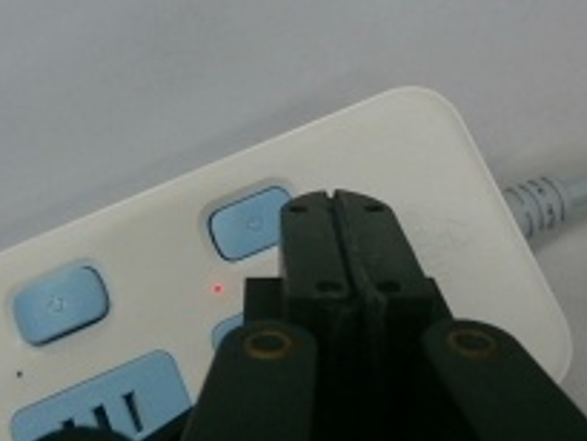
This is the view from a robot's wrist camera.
Question: How much farther off is the point at (55, 18) than the end switch at (250, 221) (cm)? No need to be exact.
Answer: It's 4 cm farther away.

Question: Let me check the distance from the power strip at (104, 287) to the end switch at (250, 221). Measure in cm. No need to be exact.
Answer: Around 3 cm.

Question: How far off is the point at (93, 190) from the point at (230, 41) (cm)? No need to be exact.
Answer: Best guess: 5 cm.

Question: camera to the power strip at (104, 287) distance pls
Measure in cm. No need to be exact.
Answer: Approximately 12 cm.

Question: Could you estimate how far the point at (239, 307) is from the camera (cm)? No need to be exact.
Answer: That's 12 cm.

Question: What's the distance to the point at (230, 41) from the camera position (cm)? No need to be exact.
Answer: Maybe 17 cm.

